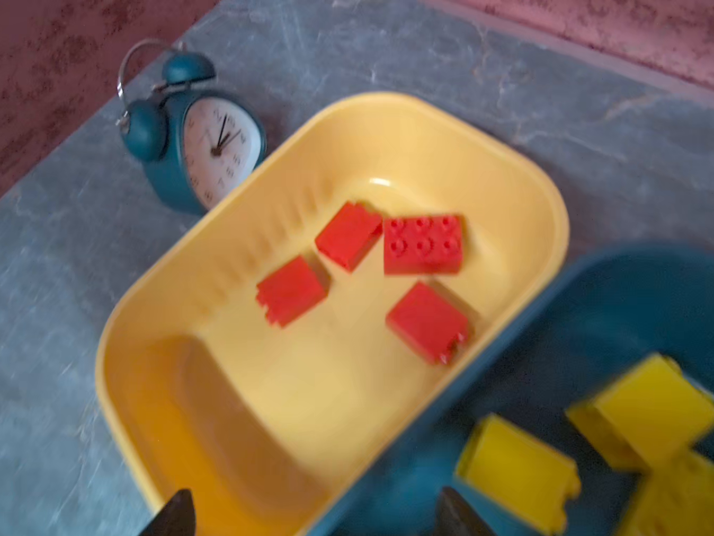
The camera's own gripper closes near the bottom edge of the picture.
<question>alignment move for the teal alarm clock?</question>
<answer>left by 8.1 centimeters, up by 7.5 centimeters</answer>
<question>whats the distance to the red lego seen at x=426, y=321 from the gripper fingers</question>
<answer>15.1 centimeters</answer>
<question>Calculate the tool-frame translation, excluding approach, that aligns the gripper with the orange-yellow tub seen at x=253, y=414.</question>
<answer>left by 3.5 centimeters, down by 7.9 centimeters</answer>
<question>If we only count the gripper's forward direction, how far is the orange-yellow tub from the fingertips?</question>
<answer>12.2 centimeters</answer>
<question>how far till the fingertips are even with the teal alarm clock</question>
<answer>22.4 centimeters</answer>
